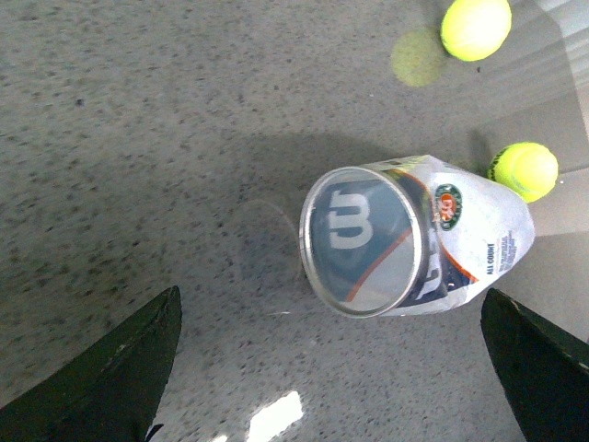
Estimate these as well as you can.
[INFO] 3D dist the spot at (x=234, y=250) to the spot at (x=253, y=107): 8 cm
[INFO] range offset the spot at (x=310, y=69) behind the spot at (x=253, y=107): 4 cm
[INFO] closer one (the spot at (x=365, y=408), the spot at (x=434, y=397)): The spot at (x=365, y=408)
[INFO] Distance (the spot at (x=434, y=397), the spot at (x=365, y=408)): 9 cm
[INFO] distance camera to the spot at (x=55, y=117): 14 cm
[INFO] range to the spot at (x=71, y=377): 7 cm
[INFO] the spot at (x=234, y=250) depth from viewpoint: 18 cm
